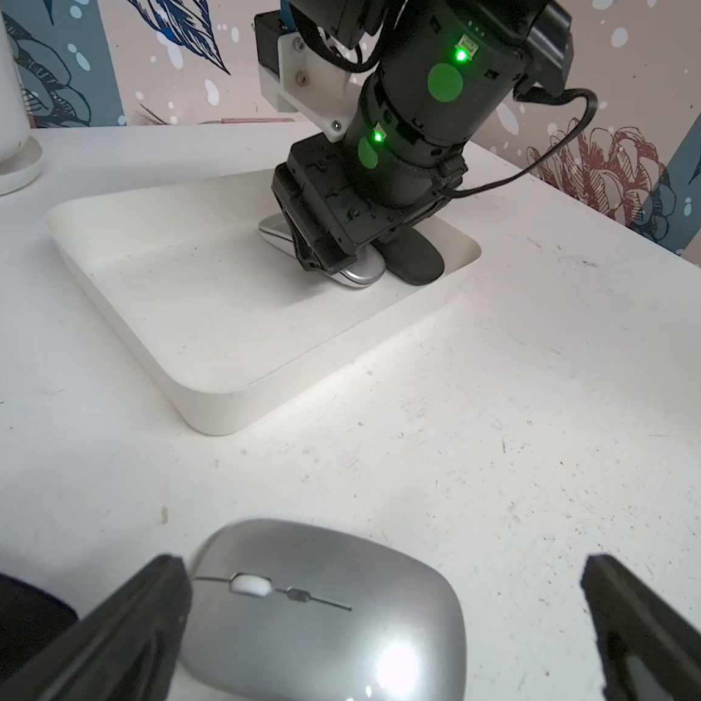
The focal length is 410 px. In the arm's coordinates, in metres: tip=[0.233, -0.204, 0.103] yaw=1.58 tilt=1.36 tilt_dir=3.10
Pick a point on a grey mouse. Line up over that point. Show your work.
Grey mouse: pixel (323, 623)
Spot straight below the gripper: (340, 670)
Error right in the picture ≈ -0.007 m
Error up in the picture ≈ 0.012 m
Picture right, in the arm's axes = (cos(yaw), sin(yaw)) = (cos(1.58), sin(1.58)) = (-0.009, 1.000)
Picture up, in the arm's axes = (-sin(yaw), cos(yaw)) = (-1.000, -0.009)
Move = error right * picture right + error up * picture up = -0.007 * (-0.009, 1.000) + 0.012 * (-1.000, -0.009) = (-0.012, -0.007) m
Target = tip + move = (0.233, -0.204) + (-0.012, -0.007) = (0.221, -0.211) m
Distance to move = sqrt((-0.012)^2 + (-0.007)^2) = 0.014 m
Lined up to begin with (within 0.02 m)? 0.014 < 0.02, so yes
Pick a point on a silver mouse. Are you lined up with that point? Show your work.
Silver mouse: pixel (356, 279)
Spot straight below the gripper: (340, 670)
Error right in the picture ≈ -0.008 m, after correcting for the viewing angle (in raw pixels, the point is right of the landing spot)
Error up in the picture ≈ 0.237 m
Picture right, in the arm's axes = (cos(yaw), sin(yaw)) = (cos(1.58), sin(1.58)) = (-0.009, 1.000)
Picture up, in the arm's axes = (-sin(yaw), cos(yaw)) = (-1.000, -0.009)
Move = error right * picture right + error up * picture up = -0.008 * (-0.009, 1.000) + 0.237 * (-1.000, -0.009) = (-0.237, -0.010) m
Target = tip + move = (0.233, -0.204) + (-0.237, -0.010) = (-0.004, -0.214) m
Distance to move = sqrt((-0.237)^2 + (-0.010)^2) = 0.237 m
Lined up (within 0.02 m)? 0.237 >= 0.02, so no
